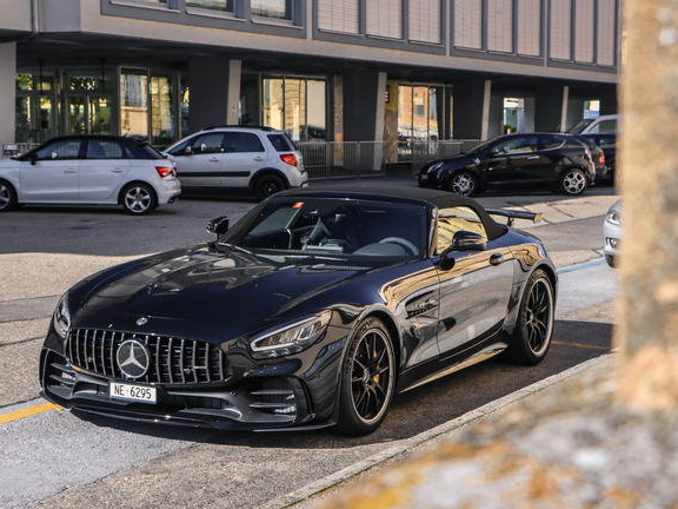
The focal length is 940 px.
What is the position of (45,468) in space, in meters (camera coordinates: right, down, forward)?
(-1.43, 1.04, 4.57)

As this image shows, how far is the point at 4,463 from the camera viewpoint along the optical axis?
464cm

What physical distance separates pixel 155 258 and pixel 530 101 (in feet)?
177

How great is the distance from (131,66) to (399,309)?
1009 inches

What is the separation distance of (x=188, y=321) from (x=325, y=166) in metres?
23.6

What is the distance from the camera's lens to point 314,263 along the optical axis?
5.78 m

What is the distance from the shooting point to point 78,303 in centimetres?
539

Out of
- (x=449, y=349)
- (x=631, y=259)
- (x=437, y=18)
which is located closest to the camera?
(x=631, y=259)

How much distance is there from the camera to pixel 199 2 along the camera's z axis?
23.6 metres

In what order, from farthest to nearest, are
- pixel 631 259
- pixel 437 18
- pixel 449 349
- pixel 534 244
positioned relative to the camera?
pixel 437 18 > pixel 534 244 > pixel 449 349 > pixel 631 259

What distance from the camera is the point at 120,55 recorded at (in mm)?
27258

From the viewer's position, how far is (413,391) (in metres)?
6.22

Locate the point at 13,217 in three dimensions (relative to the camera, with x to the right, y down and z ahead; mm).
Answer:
(-6130, -698, 17648)

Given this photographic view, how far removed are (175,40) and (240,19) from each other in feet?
7.69

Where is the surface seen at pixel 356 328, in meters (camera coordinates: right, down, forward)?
(0.09, 0.39, 4.98)

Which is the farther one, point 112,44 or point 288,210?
point 112,44

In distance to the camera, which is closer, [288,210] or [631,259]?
[631,259]

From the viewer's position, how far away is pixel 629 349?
4.05ft

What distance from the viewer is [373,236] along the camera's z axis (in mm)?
6148

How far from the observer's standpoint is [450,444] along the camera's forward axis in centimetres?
135

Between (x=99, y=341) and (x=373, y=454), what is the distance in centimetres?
158

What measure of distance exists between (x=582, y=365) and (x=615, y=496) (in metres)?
5.72

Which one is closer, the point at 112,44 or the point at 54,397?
the point at 54,397
